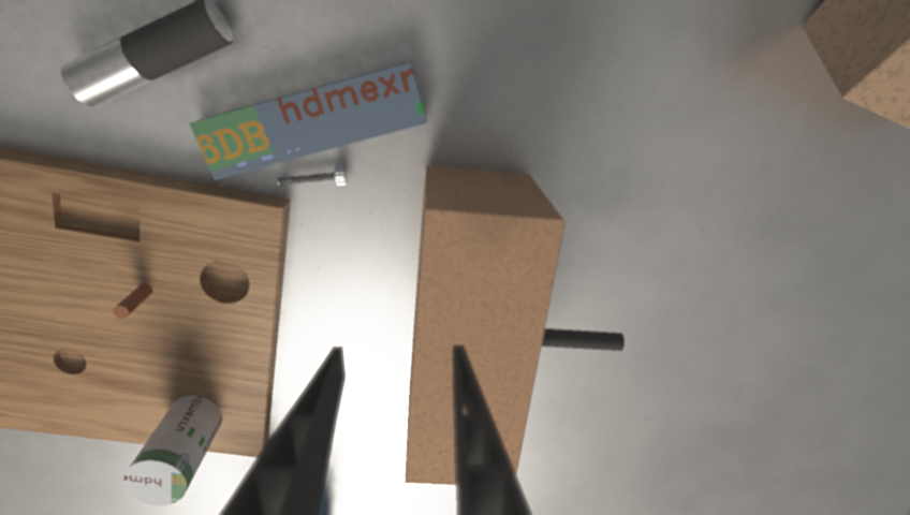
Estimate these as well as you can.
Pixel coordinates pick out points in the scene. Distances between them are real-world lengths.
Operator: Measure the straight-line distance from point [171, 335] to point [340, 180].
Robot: Around 3.5 in.
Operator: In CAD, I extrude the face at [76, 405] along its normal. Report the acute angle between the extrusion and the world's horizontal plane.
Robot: Around 90°.
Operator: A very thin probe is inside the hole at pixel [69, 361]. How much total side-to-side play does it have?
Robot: Around 0.5 in.
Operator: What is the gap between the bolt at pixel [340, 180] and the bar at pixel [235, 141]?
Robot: Around 0.2 in.
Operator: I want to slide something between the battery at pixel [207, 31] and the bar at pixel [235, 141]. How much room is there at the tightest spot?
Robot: Around 0.6 in.
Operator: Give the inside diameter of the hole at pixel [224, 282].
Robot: Around 0.7 in.
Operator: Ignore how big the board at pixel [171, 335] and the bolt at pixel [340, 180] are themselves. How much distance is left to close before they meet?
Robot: Around 0.2 in.
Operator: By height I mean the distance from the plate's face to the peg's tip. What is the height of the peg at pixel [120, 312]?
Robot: Around 0.7 in.
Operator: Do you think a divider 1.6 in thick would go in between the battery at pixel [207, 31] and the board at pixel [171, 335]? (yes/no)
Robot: No.
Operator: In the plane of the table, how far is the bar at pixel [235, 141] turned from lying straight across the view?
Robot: Around 14°.
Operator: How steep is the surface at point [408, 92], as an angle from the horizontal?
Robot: Around 0°.
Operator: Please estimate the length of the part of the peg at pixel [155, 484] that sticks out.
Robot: Around 1.4 in.
